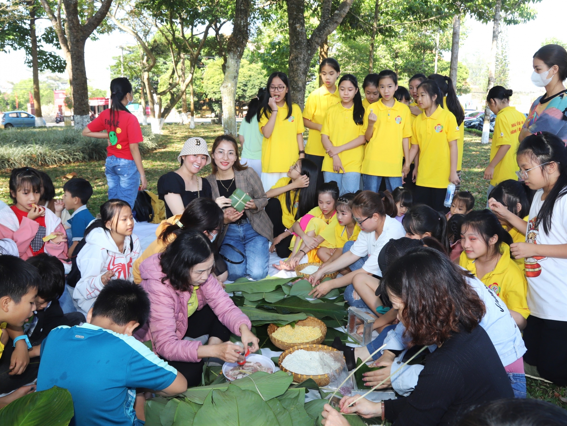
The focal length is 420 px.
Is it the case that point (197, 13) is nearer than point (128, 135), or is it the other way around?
point (128, 135)

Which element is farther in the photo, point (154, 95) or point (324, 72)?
point (154, 95)

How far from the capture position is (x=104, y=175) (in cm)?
863

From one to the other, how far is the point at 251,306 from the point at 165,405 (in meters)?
1.18

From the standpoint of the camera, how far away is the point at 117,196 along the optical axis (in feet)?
14.8

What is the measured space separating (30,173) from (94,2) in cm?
1686

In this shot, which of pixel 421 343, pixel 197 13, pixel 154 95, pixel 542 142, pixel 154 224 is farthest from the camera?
pixel 154 95

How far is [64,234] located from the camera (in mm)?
3271

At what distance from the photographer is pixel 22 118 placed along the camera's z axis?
2466cm

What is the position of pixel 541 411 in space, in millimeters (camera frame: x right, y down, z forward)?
(454, 348, 750)

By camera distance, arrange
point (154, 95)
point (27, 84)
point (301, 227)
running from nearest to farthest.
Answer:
point (301, 227) < point (154, 95) < point (27, 84)

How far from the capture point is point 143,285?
2.19 meters

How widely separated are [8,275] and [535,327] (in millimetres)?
2704

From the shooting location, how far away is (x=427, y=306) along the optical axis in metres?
1.43

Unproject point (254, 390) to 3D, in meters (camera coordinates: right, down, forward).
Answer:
(-0.13, 0.77, 1.82)

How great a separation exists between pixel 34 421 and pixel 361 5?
12.6 metres

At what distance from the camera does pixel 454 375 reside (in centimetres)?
142

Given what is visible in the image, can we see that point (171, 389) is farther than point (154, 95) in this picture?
No

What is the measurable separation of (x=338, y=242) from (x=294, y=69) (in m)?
4.78

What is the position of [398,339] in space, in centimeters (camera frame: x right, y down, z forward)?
(60, 66, 220)

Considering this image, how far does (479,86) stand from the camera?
76.8 metres

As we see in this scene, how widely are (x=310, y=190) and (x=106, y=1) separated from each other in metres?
7.82

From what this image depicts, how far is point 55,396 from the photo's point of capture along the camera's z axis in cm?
127
